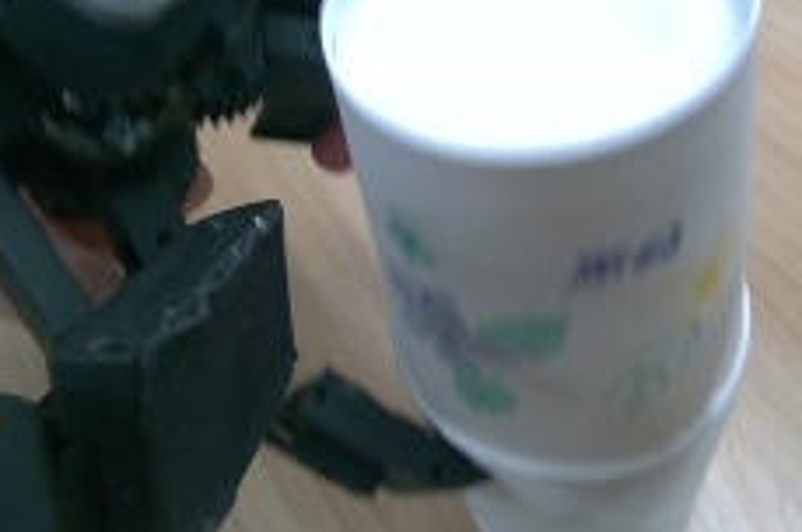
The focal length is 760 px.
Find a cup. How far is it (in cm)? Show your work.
Location: (541, 5)
Endpoints: (372, 225), (744, 225)
Apparent size = 744 - 372 = 372 px
Real size ≈ 4.5 cm
Distance = focal length · real size / apparent size = 760 · 4.5 / 372 = 9.2 cm
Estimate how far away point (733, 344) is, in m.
0.122
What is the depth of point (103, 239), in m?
0.139
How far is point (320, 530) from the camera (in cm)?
23.6
